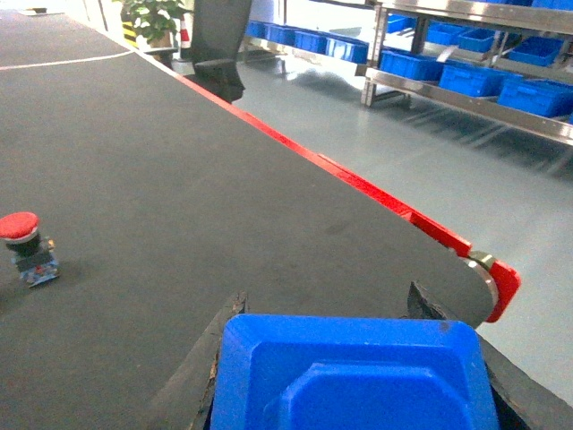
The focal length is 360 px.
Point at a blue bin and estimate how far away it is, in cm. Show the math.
Pixel: (295, 372)
Opposite edges: (218, 372), (486, 372)
Size in pixels = 486 - 218 = 268 px
True size ~ 4.8 cm
Depth = focal length * true size / size in pixels = 360 * 4.8 / 268 = 6.4 cm
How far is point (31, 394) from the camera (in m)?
0.305
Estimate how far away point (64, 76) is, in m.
1.035
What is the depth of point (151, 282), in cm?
41.2
